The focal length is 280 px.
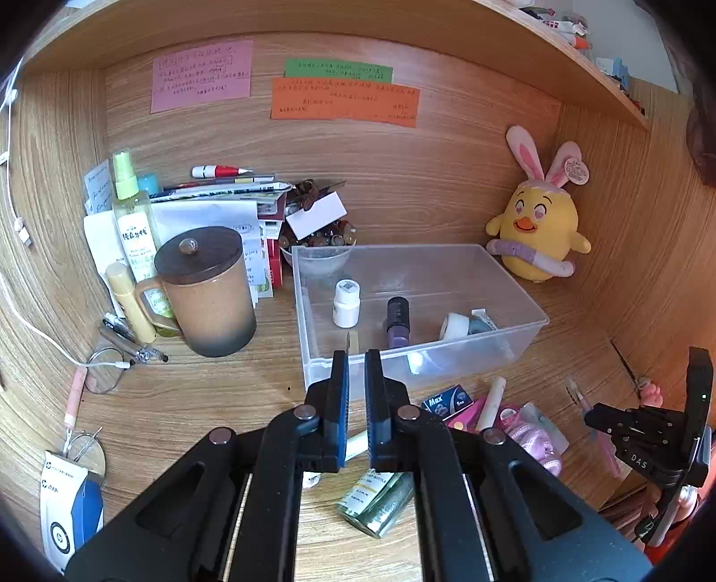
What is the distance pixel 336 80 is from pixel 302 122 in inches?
2.98

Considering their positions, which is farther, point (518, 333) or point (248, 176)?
point (248, 176)

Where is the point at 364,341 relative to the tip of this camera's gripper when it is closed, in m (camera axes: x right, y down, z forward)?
(0.007, 0.023, 0.173)

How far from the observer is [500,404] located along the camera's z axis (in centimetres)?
24.4

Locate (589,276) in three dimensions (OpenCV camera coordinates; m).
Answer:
(0.425, -0.024, 0.373)

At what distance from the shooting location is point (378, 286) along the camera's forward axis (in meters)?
0.370

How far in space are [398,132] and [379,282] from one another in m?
0.225

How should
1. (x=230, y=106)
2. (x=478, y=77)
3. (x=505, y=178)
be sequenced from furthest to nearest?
(x=505, y=178), (x=478, y=77), (x=230, y=106)

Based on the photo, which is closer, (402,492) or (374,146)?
(402,492)

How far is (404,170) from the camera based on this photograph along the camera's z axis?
39.8 centimetres

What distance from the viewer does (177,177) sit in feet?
1.013

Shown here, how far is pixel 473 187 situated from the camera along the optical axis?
1.448 ft

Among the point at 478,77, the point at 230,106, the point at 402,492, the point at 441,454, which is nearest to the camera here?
the point at 441,454

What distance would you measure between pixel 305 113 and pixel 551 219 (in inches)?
15.91

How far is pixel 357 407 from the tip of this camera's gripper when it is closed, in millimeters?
132

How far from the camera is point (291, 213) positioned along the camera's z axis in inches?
12.82

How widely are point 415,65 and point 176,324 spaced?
46.0 cm

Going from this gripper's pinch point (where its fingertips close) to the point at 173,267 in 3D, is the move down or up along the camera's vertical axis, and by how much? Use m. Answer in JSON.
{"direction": "up", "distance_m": 0.054}

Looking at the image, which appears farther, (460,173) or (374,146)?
(460,173)

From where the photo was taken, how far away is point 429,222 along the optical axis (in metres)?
0.466

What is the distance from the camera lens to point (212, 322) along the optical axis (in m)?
0.230

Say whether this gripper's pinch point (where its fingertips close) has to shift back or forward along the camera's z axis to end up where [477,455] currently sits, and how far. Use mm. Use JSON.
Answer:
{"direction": "back", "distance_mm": 71}

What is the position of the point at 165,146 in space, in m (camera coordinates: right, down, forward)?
(-0.269, -0.200, 0.276)

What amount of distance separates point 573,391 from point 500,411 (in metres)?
0.134

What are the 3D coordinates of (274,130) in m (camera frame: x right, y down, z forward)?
(-0.114, -0.216, 0.316)

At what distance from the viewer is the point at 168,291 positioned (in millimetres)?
202

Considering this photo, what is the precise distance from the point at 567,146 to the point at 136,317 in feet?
2.318
